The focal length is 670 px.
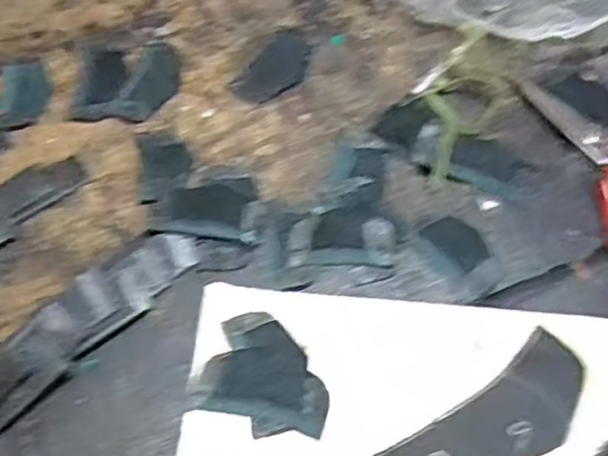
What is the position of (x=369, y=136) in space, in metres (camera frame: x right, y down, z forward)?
(0.041, -0.057, 0.425)

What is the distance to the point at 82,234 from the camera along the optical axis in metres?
0.398

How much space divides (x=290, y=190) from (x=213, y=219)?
0.050 m

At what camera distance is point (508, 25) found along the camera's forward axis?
1.507 ft

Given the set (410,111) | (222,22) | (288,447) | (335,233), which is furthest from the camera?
(222,22)

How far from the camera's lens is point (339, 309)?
346 mm

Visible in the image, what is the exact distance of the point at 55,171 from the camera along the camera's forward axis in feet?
1.382

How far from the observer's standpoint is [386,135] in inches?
16.70

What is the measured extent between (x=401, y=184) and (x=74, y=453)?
23.3cm

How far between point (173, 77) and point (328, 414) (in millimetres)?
259

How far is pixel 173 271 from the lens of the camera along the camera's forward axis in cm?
37.8

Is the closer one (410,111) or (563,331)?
(563,331)

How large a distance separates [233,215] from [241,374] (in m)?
0.108

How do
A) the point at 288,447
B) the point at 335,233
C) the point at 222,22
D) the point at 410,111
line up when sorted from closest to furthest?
1. the point at 288,447
2. the point at 335,233
3. the point at 410,111
4. the point at 222,22

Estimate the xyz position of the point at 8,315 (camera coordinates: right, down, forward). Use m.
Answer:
(-0.164, 0.048, 0.366)

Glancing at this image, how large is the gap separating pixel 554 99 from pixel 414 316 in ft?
0.601

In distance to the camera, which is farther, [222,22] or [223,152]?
[222,22]

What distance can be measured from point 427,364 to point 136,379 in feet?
0.491

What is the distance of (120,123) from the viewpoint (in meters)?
0.440

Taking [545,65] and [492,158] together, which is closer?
[492,158]

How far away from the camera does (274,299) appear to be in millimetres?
345

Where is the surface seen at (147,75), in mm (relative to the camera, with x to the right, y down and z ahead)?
(-108, -106, 461)

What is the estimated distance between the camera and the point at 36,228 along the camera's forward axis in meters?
0.399
